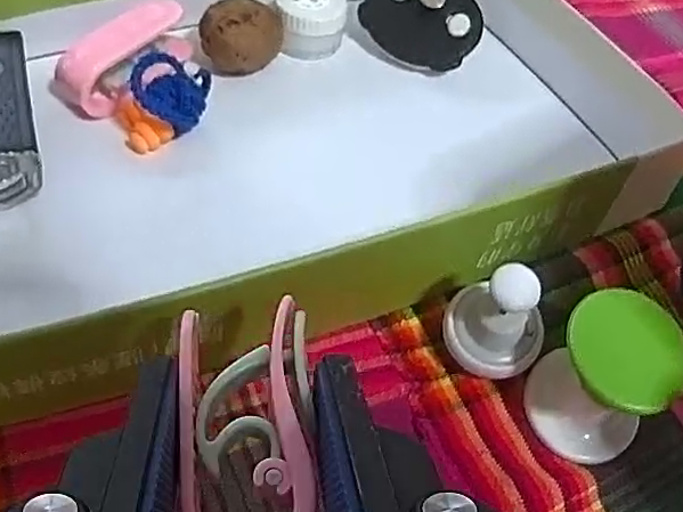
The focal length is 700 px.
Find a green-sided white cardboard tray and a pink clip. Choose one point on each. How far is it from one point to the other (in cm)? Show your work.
Green-sided white cardboard tray: pixel (362, 186), depth ≈ 21.0 cm
Pink clip: pixel (146, 26), depth ≈ 22.3 cm
Difference across the image ≈ 8.5 cm
Depth difference = 22.3 - 21.0 = 1.3 cm
Total distance = sqrt(difference across the image^2 + depth difference^2) = sqrt(8.5^2 + 1.3^2) = 8.6 cm
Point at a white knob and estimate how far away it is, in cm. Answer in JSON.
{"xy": [514, 289], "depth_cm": 14.7}
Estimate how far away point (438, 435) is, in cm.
15.5
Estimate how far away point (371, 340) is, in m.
0.173
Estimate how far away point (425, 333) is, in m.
0.174
